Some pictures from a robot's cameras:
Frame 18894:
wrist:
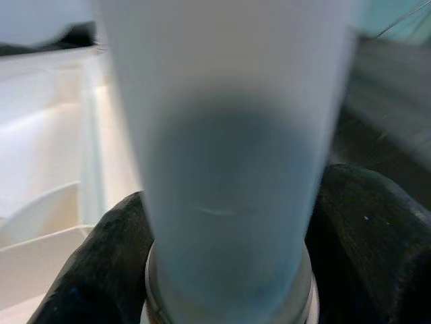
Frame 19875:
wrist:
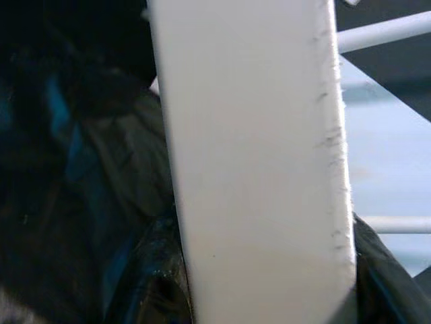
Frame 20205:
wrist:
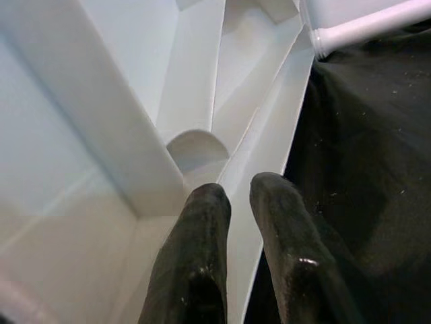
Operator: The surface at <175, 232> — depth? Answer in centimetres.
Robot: 6.9cm
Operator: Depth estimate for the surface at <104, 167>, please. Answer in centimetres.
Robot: 11.2cm
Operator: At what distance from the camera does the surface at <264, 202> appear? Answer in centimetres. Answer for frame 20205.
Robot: 7.9cm
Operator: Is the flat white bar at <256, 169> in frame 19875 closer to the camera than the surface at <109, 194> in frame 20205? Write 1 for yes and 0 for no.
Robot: 1
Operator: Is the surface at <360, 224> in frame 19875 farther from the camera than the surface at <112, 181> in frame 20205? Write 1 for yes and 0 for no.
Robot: 0
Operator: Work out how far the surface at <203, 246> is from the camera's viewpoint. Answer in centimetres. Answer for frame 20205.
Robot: 6.3cm
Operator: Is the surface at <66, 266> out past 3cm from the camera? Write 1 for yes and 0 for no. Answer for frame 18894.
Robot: 1
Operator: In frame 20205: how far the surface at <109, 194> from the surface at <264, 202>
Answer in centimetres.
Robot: 6.8cm
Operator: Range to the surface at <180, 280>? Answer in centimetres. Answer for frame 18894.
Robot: 6.4cm
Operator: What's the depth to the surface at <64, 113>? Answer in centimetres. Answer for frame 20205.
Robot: 10.2cm
